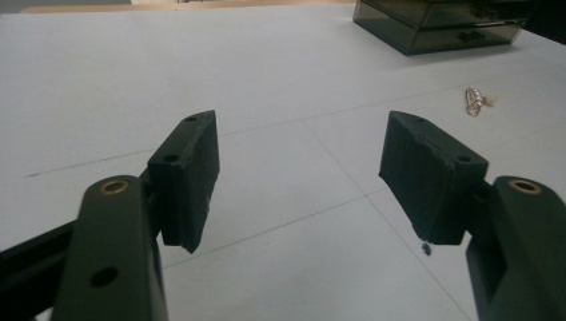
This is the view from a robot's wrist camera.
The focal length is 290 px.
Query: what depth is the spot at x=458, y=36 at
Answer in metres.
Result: 0.405 m.
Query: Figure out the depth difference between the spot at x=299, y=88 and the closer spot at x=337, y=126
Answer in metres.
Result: 0.040 m.
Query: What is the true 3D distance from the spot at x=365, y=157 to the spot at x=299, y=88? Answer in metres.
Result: 0.107 m.
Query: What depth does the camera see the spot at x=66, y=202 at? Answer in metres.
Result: 0.171 m.
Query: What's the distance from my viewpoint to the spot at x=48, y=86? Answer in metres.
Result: 0.250 m.
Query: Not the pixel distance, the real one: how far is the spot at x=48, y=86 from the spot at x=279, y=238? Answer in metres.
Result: 0.244 m.
